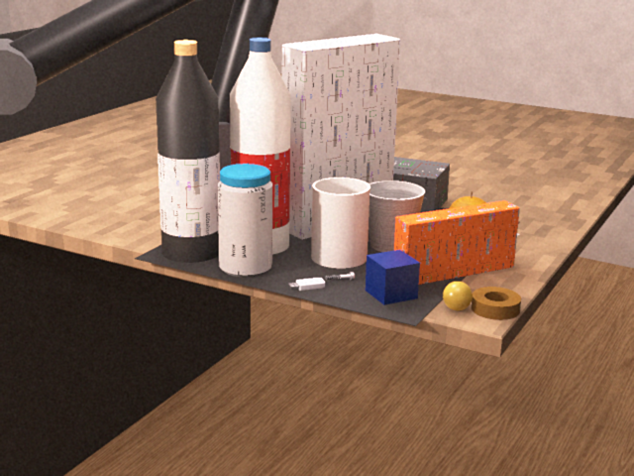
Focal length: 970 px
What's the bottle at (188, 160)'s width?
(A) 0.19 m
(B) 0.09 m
B
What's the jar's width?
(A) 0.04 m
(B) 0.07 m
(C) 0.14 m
B
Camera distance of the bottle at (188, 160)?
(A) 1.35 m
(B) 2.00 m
A
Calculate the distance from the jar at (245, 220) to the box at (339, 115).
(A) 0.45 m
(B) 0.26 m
B
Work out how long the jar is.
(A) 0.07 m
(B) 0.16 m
B
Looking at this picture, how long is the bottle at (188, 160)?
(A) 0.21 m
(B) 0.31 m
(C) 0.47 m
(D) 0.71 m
B
